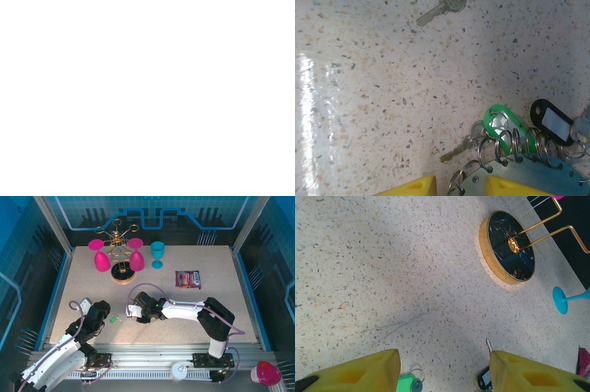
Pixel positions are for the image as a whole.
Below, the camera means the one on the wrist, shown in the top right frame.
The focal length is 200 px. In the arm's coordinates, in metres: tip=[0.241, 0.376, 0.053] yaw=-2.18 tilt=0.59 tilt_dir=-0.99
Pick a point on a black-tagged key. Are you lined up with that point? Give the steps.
Black-tagged key: at (553, 121)
Spot straight below the gripper: (446, 169)
Error right in the image: about 0.079 m
Error up in the image: about 0.032 m
Image right, in the arm's axes = (cos(yaw), sin(yaw)) = (cos(-2.18), sin(-2.18)) = (-0.572, -0.820)
Image up, in the arm's axes = (-sin(yaw), cos(yaw)) = (0.820, -0.572)
Move = error right * image right + error up * image up = 0.079 * (-0.572, -0.820) + 0.032 * (0.820, -0.572) = (-0.019, -0.083) m
Goal = tip + move = (0.241, 0.376) + (-0.019, -0.083) = (0.222, 0.293) m
Length of the move = sqrt((-0.019)^2 + (-0.083)^2) = 0.085 m
Lined up (within 0.02 m)? 0.085 >= 0.02, so no
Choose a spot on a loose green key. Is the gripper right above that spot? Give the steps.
Loose green key: at (447, 1)
Spot straight below the gripper: (446, 169)
Error right in the image: about 0.000 m
Error up in the image: about 0.115 m
Image right, in the arm's axes = (cos(yaw), sin(yaw)) = (cos(-2.18), sin(-2.18)) = (-0.572, -0.820)
Image up, in the arm's axes = (-sin(yaw), cos(yaw)) = (0.820, -0.572)
Move = error right * image right + error up * image up = 0.000 * (-0.572, -0.820) + 0.115 * (0.820, -0.572) = (0.094, -0.066) m
Goal = tip + move = (0.241, 0.376) + (0.094, -0.066) = (0.335, 0.310) m
Length of the move = sqrt(0.094^2 + (-0.066)^2) = 0.115 m
Lined up (within 0.02 m)? 0.115 >= 0.02, so no
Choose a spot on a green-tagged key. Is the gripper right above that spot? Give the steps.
Green-tagged key: at (503, 120)
Spot straight below the gripper: (446, 169)
Error right in the image: about 0.040 m
Error up in the image: about 0.033 m
Image right, in the arm's axes = (cos(yaw), sin(yaw)) = (cos(-2.18), sin(-2.18)) = (-0.572, -0.820)
Image up, in the arm's axes = (-sin(yaw), cos(yaw)) = (0.820, -0.572)
Move = error right * image right + error up * image up = 0.040 * (-0.572, -0.820) + 0.033 * (0.820, -0.572) = (0.004, -0.052) m
Goal = tip + move = (0.241, 0.376) + (0.004, -0.052) = (0.245, 0.324) m
Length of the move = sqrt(0.004^2 + (-0.052)^2) = 0.052 m
Lined up (within 0.02 m)? 0.052 >= 0.02, so no
